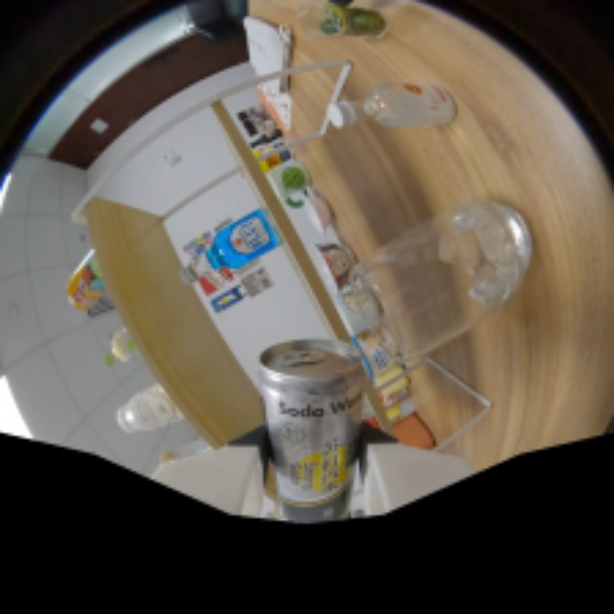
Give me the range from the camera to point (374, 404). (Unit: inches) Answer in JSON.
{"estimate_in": 8.4}
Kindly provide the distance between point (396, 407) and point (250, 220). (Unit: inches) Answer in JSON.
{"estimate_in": 29.4}
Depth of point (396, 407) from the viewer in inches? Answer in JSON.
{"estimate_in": 28.1}
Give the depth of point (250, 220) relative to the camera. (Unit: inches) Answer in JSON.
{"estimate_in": 7.4}
